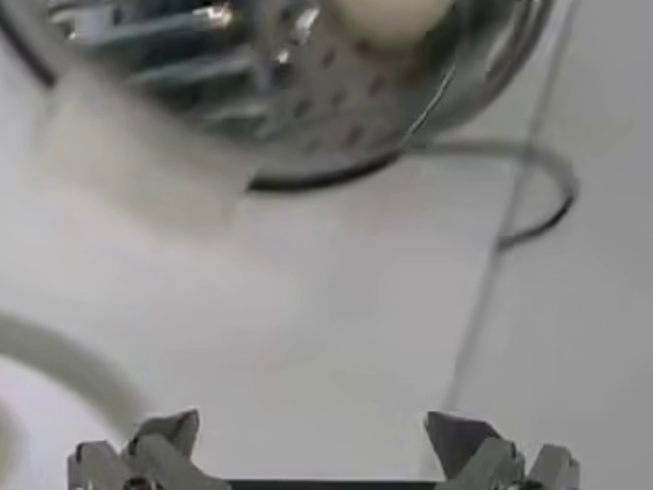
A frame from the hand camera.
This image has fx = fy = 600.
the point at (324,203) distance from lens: 457mm
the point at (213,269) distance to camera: 417mm
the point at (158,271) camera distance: 403mm
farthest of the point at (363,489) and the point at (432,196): The point at (432,196)
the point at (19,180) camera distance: 380mm
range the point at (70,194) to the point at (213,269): 107mm
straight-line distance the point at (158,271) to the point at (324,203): 135mm
